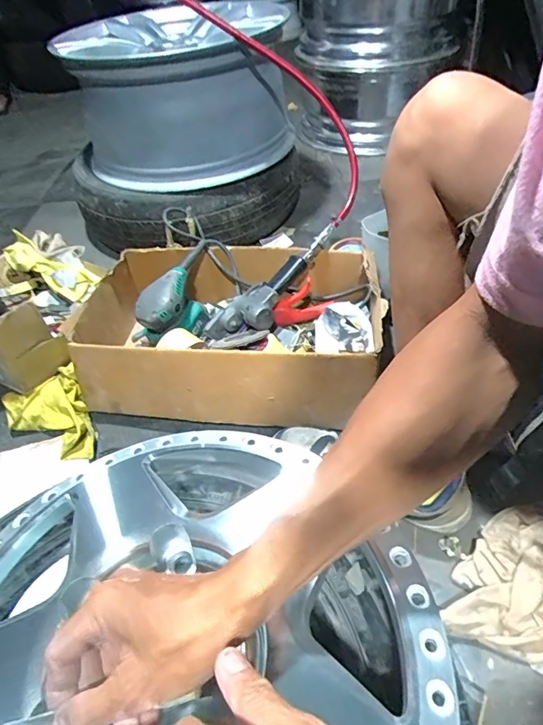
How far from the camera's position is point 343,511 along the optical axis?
0.279m

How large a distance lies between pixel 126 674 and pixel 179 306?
1.953 feet

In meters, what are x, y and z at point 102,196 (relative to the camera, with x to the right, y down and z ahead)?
(-0.375, -0.369, 1.015)

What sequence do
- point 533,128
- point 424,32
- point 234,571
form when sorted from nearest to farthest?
point 533,128 < point 234,571 < point 424,32

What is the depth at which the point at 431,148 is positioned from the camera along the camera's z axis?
42.4 cm

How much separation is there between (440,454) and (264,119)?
93.9 centimetres

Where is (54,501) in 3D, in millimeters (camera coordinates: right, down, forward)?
(-195, 125, 411)

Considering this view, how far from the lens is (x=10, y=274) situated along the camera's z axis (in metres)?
1.005

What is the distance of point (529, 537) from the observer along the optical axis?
56.8 centimetres

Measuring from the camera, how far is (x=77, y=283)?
98.1cm

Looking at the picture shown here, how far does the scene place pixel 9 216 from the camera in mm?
1391

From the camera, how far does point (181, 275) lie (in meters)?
0.780

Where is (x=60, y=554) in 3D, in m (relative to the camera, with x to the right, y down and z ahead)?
(-0.226, 0.205, 0.489)

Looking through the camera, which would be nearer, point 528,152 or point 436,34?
point 528,152

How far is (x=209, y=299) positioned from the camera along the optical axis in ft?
3.002

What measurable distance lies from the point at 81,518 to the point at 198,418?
1.067ft

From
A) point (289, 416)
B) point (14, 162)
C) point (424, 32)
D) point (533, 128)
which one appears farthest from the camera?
point (14, 162)

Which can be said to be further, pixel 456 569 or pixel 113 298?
pixel 113 298

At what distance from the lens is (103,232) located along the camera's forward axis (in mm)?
1074

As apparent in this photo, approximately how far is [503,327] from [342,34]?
1261 millimetres

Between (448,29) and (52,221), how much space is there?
3.964 feet

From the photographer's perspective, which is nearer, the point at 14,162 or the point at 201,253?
the point at 201,253

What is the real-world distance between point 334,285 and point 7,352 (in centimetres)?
57.1
